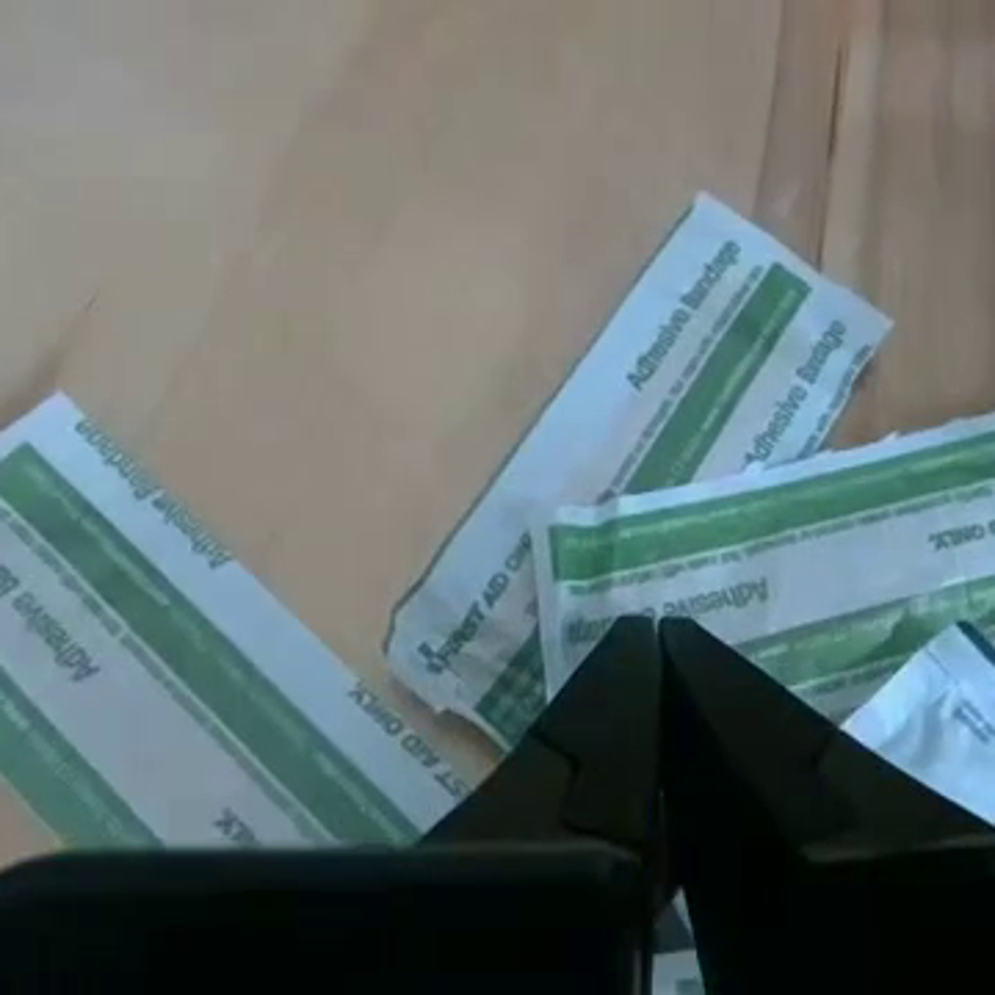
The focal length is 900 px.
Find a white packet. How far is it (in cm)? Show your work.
Location: (830, 554)
Endpoints: (832, 454), (882, 678)
Apparent size = sqrt((882 - 832)^2 + (678 - 454)^2) = 230 px
Actual size: about 2.9 cm
Depth = focal length * actual size / apparent size = 900 * 2.9 / 230 = 11.3 cm
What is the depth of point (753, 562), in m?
0.109
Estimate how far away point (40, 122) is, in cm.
13.5
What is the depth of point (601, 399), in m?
0.121
